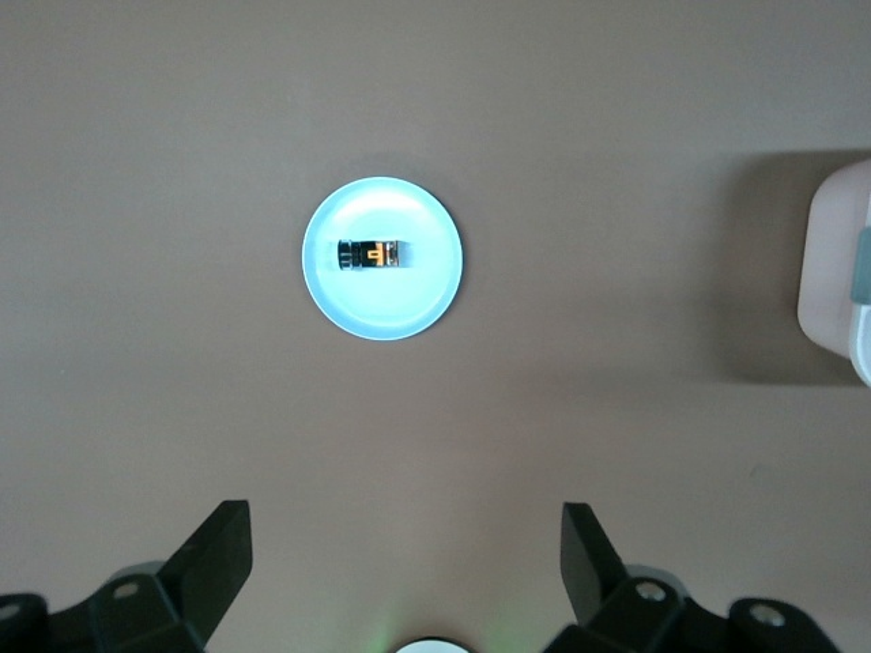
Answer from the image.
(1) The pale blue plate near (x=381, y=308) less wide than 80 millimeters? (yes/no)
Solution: no
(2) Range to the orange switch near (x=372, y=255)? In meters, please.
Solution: 0.581
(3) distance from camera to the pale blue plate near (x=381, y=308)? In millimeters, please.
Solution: 623
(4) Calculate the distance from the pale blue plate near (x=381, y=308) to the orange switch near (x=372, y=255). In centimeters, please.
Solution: 7.0
